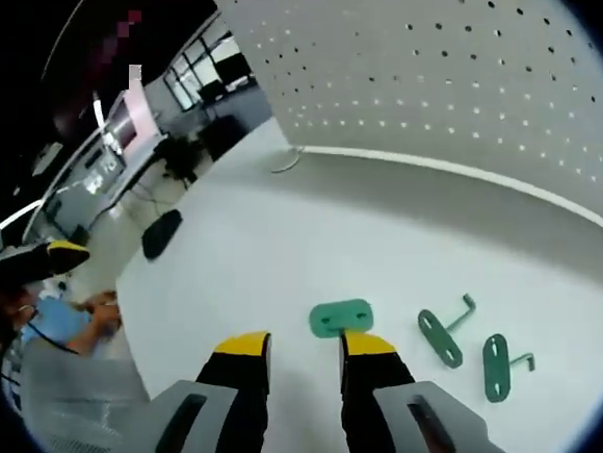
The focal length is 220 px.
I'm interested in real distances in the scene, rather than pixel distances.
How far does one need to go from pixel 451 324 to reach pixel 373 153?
0.211 m

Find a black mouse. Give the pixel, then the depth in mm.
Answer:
(161, 232), 315 mm

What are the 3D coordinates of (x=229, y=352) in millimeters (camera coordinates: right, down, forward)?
(-31, 54, 80)

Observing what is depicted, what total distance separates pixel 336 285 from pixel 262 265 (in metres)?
0.079

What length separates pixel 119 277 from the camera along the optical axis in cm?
33.6

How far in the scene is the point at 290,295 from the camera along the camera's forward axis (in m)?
0.177

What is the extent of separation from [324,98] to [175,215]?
301mm

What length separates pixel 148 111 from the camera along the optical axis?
0.449 metres

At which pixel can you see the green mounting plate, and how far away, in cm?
[341,317], 13.8 cm

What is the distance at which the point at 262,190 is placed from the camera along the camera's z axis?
0.303 meters

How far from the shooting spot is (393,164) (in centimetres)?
23.5

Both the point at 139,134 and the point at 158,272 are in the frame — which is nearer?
the point at 158,272

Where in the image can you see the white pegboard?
(467, 66)

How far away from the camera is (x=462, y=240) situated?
0.145m

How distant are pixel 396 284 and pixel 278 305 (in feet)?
0.315

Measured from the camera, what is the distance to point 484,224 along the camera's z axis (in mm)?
142

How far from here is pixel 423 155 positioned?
207 mm

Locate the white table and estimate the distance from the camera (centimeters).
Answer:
(384, 243), 17.5 centimeters

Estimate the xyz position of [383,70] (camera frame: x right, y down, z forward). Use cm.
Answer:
(7.6, -14.8, 16.0)

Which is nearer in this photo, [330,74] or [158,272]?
[330,74]

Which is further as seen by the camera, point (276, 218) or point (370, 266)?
point (276, 218)
